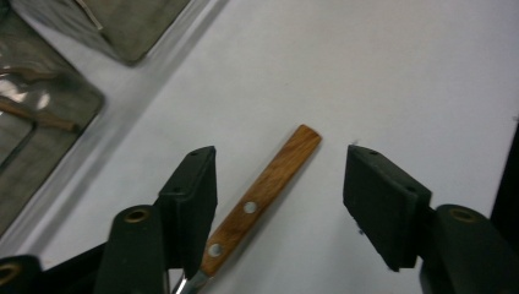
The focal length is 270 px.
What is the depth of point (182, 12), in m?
0.200
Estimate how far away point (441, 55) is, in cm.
18.8
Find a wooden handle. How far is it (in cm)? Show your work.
Position in the image: (300, 146)
Edges: (201, 268), (313, 130)
Size in the image = √((313 - 201)² + (268 - 130)²) = 178 px
True size ≈ 9.8 cm
Depth = focal length · true size / size in the image = 270 · 9.8 / 178 = 14.9 cm
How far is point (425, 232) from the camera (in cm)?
6.8
